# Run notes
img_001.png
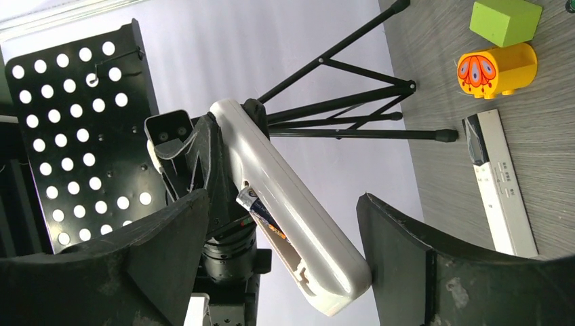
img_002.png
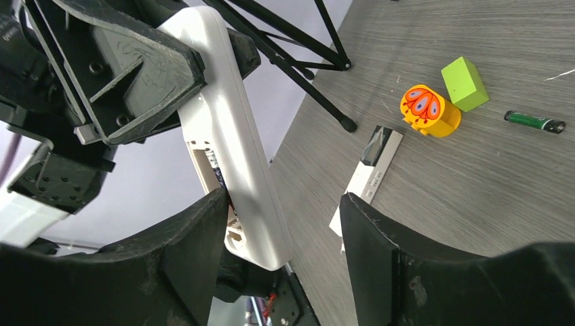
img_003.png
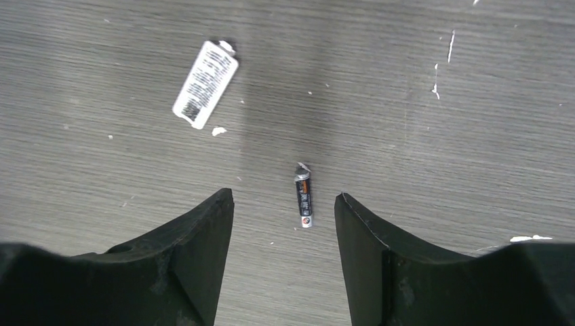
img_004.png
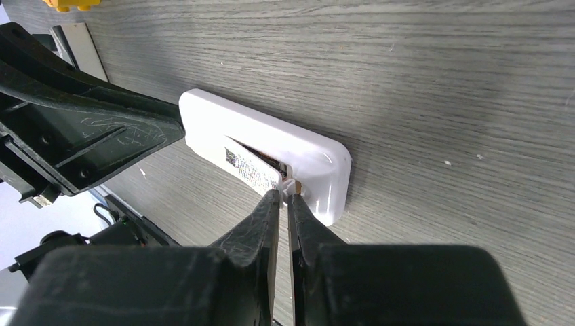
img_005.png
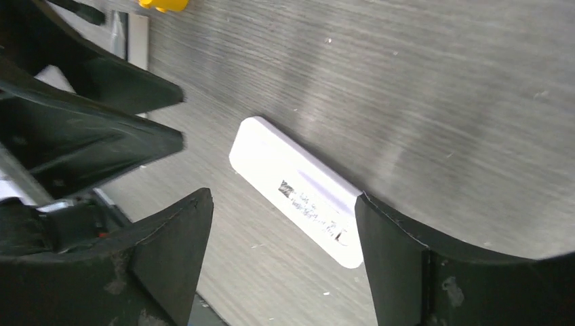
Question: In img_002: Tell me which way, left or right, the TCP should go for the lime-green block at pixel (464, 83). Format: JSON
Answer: {"answer": "right"}

